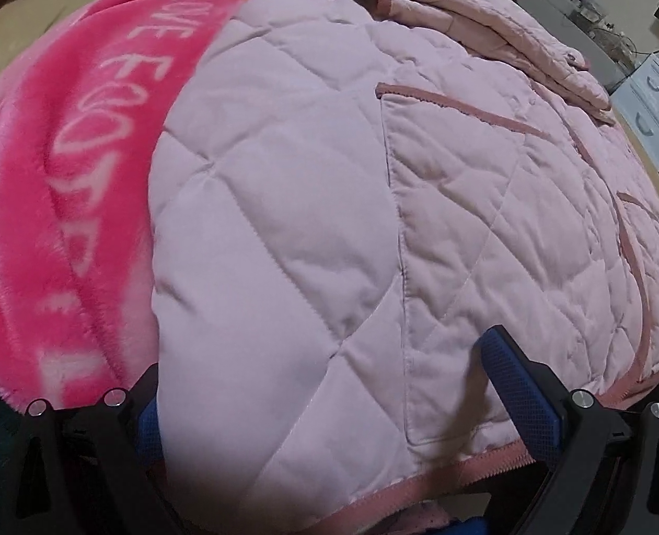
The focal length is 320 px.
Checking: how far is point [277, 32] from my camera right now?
Point [277, 32] lies at roughly 5.7 inches from the camera.
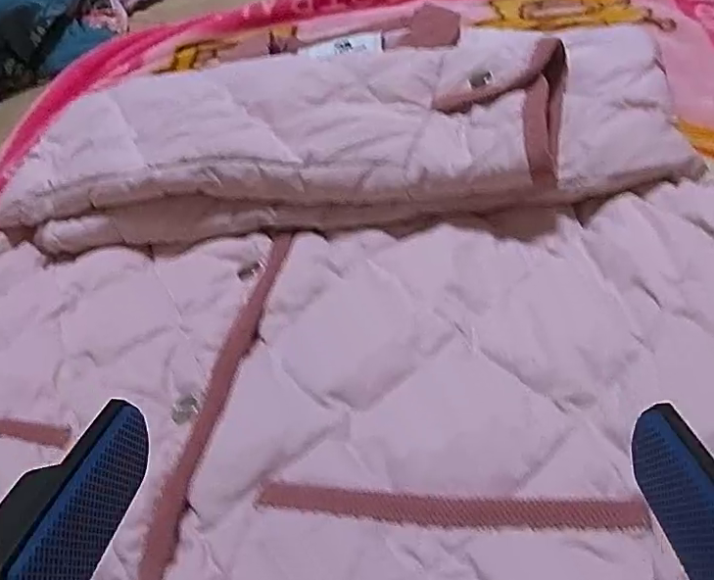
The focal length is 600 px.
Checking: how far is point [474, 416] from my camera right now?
Point [474, 416] lies at roughly 9.0 inches from the camera.
